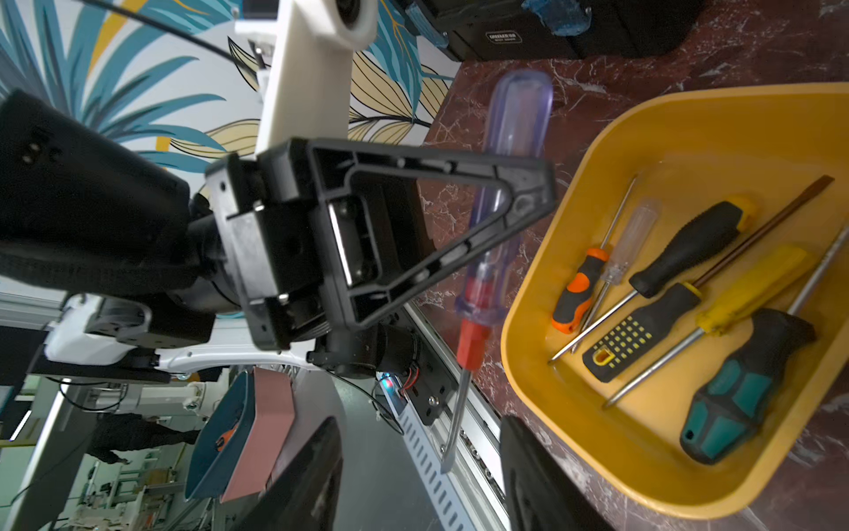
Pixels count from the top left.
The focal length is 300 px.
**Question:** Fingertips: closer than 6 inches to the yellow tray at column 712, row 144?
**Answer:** No.

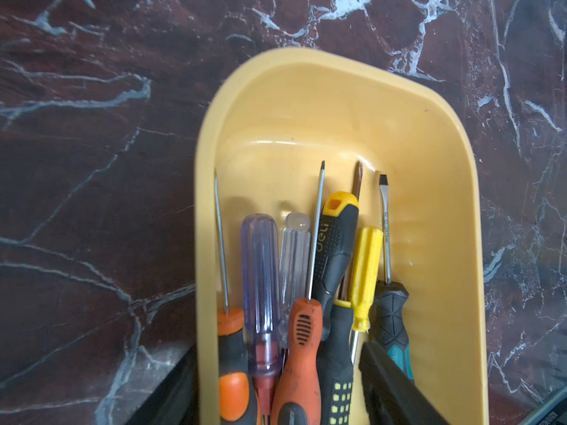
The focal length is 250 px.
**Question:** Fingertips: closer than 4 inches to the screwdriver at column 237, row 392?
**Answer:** Yes.

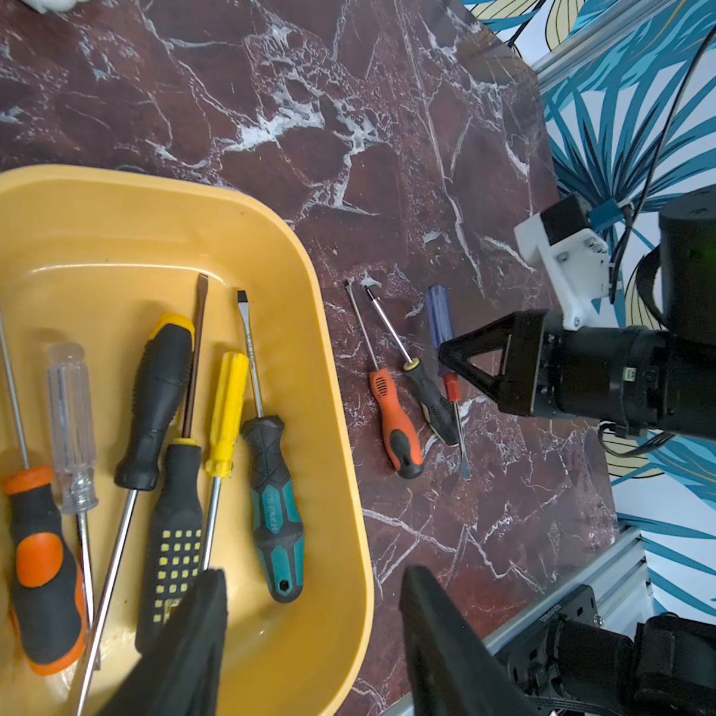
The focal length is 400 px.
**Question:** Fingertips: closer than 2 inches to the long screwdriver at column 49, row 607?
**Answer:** No.

